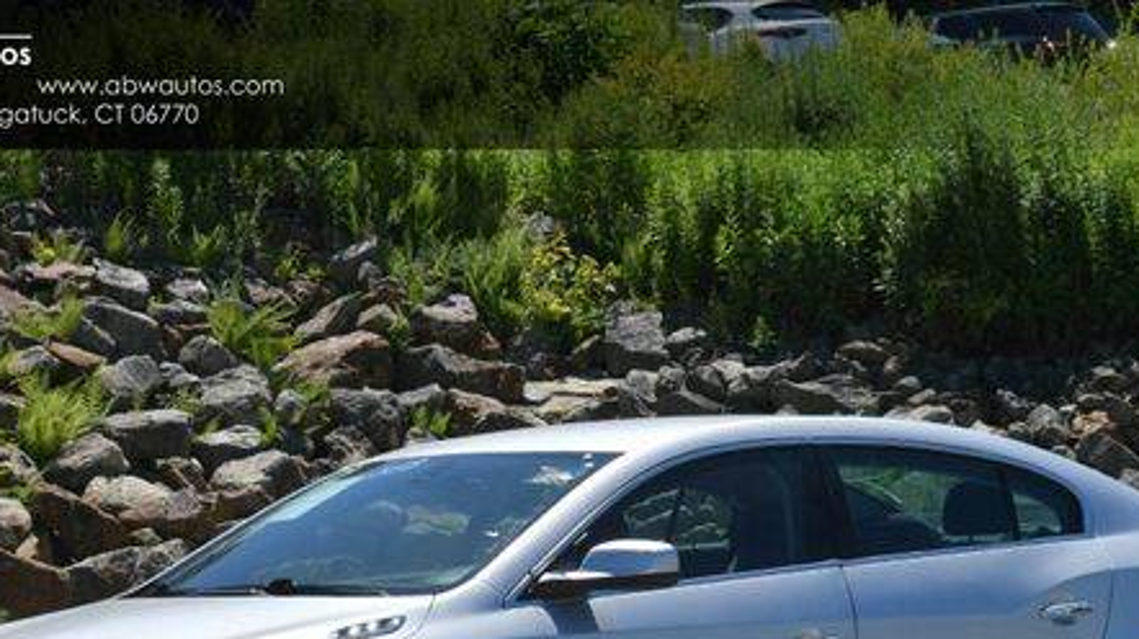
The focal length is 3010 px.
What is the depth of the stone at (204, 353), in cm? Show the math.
Edges: (191, 338), (225, 370)
Actual size: about 29.5 cm
Size in pixels = sqrt((225 - 191)^2 + (370 - 338)^2) = 47 px
Depth = focal length * actual size / size in pixels = 3010 * 29.5 / 47 = 1889.3 cm
